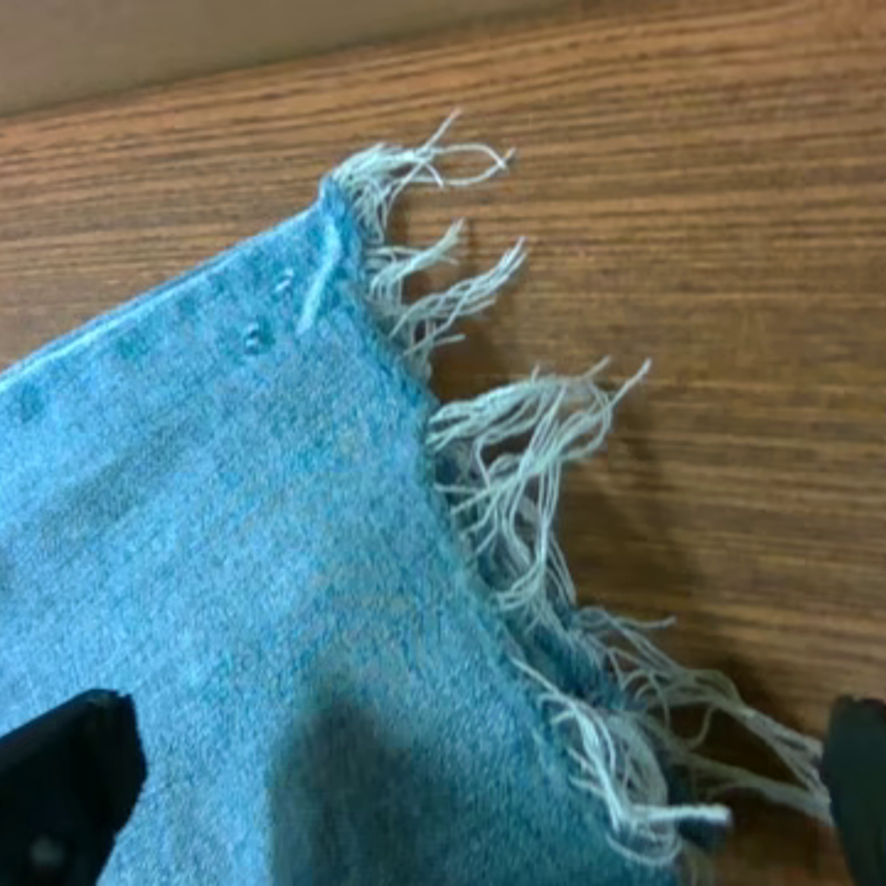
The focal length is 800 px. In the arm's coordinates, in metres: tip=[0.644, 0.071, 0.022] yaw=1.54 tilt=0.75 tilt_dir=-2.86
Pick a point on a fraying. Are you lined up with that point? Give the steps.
Fraying: at (503, 439)
Going straight down, the gripper lands at: (517, 723)
Error right in the picture ≈ -0.001 m
Error up in the picture ≈ 0.041 m
Picture right, in the arm's axes = (cos(yaw), sin(yaw)) = (cos(1.54), sin(1.54)) = (0.031, 1.000)
Picture up, in the arm's axes = (-sin(yaw), cos(yaw)) = (-1.000, 0.031)
Move = error right × picture right + error up × picture up = -0.001 × (0.031, 1.000) + 0.041 × (-1.000, 0.031) = (-0.041, 0.000) m
Goal = tip + move = (0.644, 0.071) + (-0.041, 0.000) = (0.603, 0.071) m
Distance to move = √((-0.041)² + 0.000²) = 0.041 m
Lined up (within 0.02 m)? 0.041 ≥ 0.02, so no
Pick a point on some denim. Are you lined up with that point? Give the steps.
Denim: at (158, 527)
Going straight down, the gripper lands at: (517, 723)
Error right in the picture ≈ -0.067 m
Error up in the picture ≈ 0.031 m
Picture right, in the arm's axes = (cos(yaw), sin(yaw)) = (cos(1.54), sin(1.54)) = (0.031, 1.000)
Picture up, in the arm's axes = (-sin(yaw), cos(yaw)) = (-1.000, 0.031)
Move = error right × picture right + error up × picture up = -0.067 × (0.031, 1.000) + 0.031 × (-1.000, 0.031) = (-0.033, -0.066) m
Goal = tip + move = (0.644, 0.071) + (-0.033, -0.066) = (0.611, 0.005) m
Distance to move = √((-0.033)² + (-0.066)²) = 0.074 m
Lined up (within 0.02 m)? 0.074 ≥ 0.02, so no
